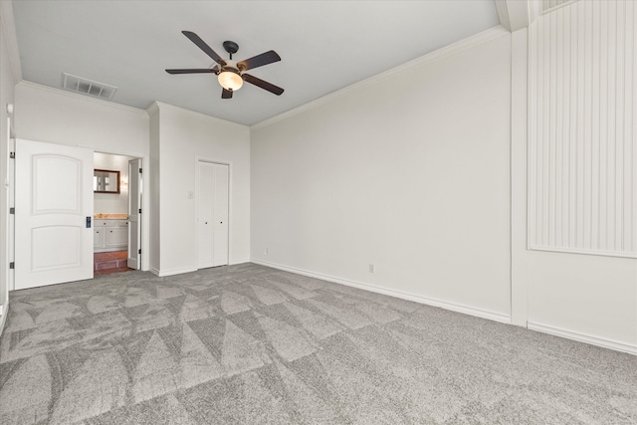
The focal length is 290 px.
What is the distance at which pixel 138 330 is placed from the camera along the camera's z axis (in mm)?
2691

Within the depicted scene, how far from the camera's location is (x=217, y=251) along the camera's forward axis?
585 cm

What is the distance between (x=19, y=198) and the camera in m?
4.06

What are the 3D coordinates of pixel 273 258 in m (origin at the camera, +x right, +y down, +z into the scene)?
(-0.89, 0.90, 5.68)

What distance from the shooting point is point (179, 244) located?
17.0 ft

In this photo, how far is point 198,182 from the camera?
5.54 meters

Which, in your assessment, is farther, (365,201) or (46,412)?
(365,201)

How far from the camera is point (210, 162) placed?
575 centimetres

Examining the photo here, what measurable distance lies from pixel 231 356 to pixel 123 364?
757mm

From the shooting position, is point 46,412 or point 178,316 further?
point 178,316

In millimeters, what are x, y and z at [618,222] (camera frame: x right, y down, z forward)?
(2459, 82, 2371)

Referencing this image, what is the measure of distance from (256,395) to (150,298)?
260cm

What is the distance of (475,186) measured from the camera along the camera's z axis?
123 inches

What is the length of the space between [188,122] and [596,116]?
5630 millimetres

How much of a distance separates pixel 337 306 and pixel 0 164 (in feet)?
11.9

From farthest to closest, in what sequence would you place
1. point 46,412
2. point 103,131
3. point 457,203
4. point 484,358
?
point 103,131 > point 457,203 > point 484,358 > point 46,412

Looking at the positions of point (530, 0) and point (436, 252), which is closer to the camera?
point (530, 0)

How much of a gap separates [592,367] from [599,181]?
148cm

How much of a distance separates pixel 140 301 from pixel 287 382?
8.50 feet

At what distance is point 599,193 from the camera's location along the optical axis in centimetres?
244

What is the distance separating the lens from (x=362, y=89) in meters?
4.15

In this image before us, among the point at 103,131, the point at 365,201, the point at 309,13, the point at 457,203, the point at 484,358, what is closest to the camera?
the point at 484,358

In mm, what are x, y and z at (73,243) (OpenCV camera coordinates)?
(-3825, 481, 4512)
